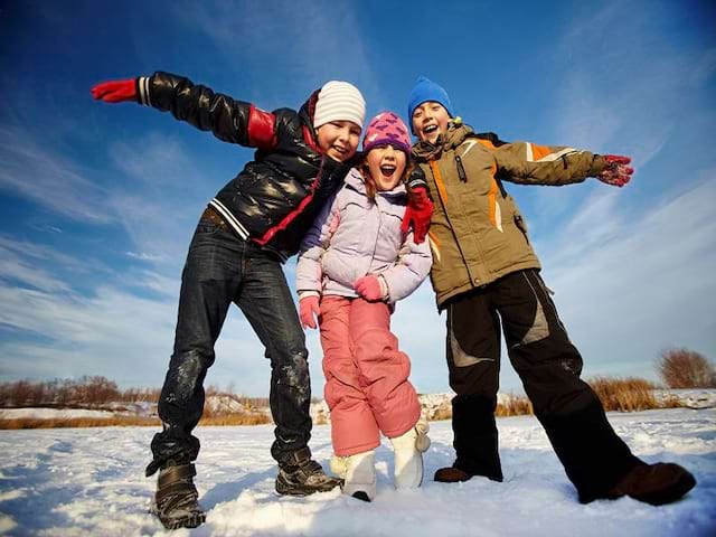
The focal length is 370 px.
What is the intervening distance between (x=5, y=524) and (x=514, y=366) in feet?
8.03

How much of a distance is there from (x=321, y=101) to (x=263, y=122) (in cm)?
48

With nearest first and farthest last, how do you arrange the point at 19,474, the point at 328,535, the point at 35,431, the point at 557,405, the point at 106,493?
the point at 328,535
the point at 557,405
the point at 106,493
the point at 19,474
the point at 35,431

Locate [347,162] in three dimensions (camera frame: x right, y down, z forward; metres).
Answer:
(-0.07, -0.70, 2.45)

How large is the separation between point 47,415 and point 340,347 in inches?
592

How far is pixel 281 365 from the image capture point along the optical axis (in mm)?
2139

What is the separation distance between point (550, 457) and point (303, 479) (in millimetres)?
1871

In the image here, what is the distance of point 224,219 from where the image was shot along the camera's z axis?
2.18 meters

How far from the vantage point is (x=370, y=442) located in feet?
6.37

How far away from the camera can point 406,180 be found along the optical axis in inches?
93.3

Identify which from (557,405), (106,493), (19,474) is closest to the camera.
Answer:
(557,405)

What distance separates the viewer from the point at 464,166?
95.3 inches

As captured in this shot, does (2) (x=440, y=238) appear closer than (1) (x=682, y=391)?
Yes

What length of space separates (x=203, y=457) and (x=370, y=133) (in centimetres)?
368

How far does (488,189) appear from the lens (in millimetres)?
2340

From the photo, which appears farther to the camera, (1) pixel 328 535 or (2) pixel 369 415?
(2) pixel 369 415

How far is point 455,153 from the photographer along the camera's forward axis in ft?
8.17

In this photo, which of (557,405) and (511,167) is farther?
(511,167)

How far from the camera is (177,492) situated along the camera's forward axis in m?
1.60

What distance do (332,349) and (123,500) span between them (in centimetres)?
136

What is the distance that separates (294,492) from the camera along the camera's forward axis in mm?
1964

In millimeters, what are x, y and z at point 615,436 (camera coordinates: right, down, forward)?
(1124, 734, 1600)

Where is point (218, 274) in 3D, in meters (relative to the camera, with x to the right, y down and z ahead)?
(-0.78, 0.03, 2.07)
